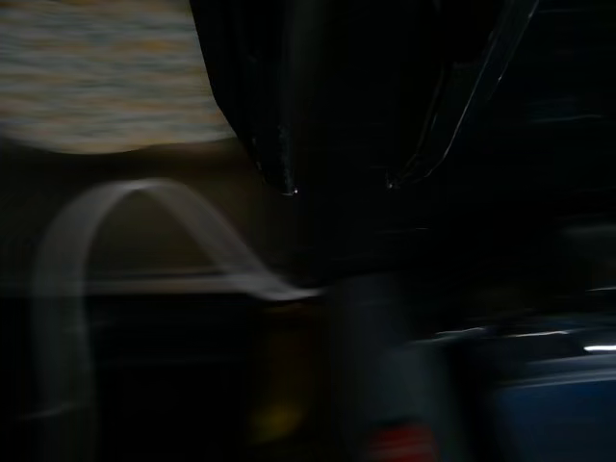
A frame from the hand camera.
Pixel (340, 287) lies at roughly 382 mm from the camera.
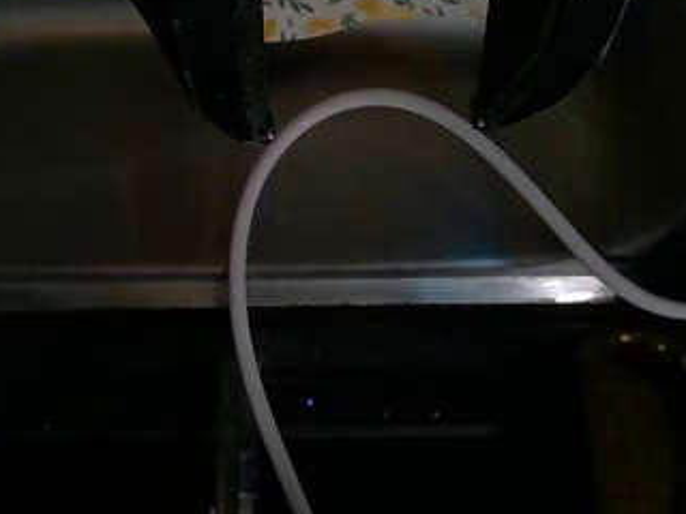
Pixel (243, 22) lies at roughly 85 mm from the camera.
